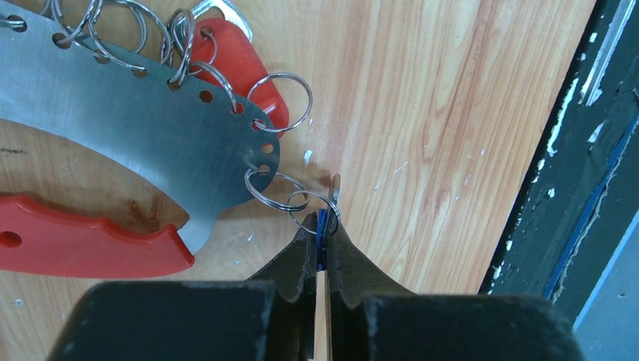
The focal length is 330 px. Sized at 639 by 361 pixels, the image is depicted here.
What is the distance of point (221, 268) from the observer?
0.153 m

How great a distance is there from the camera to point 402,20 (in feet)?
0.433

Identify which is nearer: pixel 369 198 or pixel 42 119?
pixel 42 119

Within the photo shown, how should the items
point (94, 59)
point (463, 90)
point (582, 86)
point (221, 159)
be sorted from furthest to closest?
point (582, 86), point (463, 90), point (221, 159), point (94, 59)

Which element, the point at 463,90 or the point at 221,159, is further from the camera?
the point at 463,90

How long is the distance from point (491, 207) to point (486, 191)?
14 mm

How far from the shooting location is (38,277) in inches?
5.03

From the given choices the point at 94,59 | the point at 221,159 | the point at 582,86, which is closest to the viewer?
the point at 94,59

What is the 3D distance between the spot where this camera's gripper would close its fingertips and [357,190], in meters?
0.024

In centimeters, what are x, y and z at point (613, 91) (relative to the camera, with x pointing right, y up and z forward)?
(16.9, 5.4, 18.9)

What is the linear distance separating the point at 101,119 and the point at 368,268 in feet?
0.323

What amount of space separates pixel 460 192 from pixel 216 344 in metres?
0.176

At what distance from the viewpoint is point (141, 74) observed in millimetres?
106

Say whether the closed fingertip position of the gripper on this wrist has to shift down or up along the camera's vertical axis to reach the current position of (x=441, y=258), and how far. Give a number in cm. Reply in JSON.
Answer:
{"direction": "down", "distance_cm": 2.9}

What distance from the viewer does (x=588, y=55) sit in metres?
0.173

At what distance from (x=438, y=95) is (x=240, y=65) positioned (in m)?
0.092

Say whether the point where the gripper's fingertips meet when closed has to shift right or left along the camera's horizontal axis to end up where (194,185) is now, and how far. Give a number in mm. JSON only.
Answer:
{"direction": "left", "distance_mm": 49}

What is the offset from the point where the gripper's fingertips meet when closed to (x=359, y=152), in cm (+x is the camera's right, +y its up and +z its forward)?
(1.7, 3.2, 0.2)

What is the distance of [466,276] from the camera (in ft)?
0.713

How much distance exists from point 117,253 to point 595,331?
41.3cm

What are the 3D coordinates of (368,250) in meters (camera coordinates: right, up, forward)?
(0.024, -0.037, 0.179)

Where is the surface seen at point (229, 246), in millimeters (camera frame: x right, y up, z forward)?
(-44, -29, 150)

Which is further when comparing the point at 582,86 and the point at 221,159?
the point at 582,86

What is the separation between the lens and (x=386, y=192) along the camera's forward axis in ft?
0.544

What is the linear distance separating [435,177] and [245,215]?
9.9cm

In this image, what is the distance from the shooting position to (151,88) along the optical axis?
107mm

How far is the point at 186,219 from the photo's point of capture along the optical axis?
0.446ft
